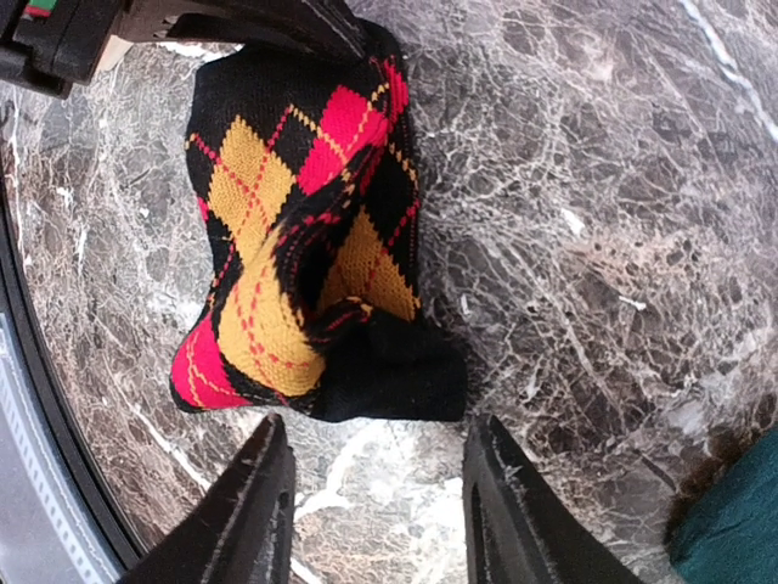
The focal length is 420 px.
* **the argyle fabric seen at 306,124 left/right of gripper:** left
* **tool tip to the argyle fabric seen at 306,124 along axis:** 0.091 metres
